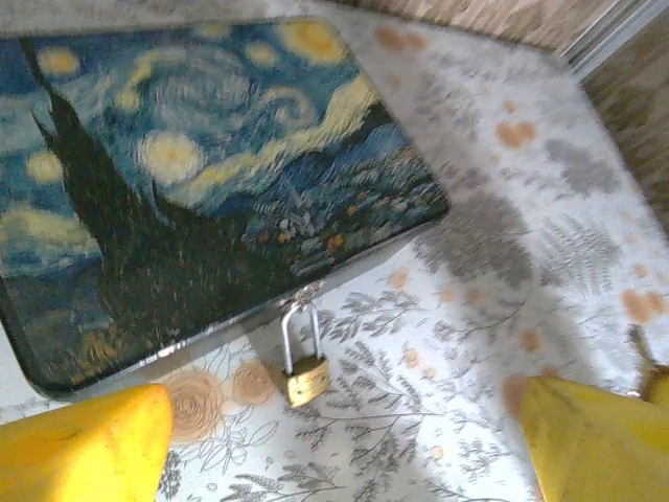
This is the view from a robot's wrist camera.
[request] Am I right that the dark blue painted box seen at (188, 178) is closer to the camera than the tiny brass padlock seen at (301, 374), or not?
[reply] Yep
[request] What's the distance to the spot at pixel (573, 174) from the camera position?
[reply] It's about 50.8 cm away.
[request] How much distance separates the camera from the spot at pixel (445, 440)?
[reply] It's about 29.4 cm away.
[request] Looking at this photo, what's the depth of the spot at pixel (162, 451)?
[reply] Close to 8.8 cm.
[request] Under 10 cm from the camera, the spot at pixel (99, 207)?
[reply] Nope
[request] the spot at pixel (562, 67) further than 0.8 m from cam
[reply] Nope
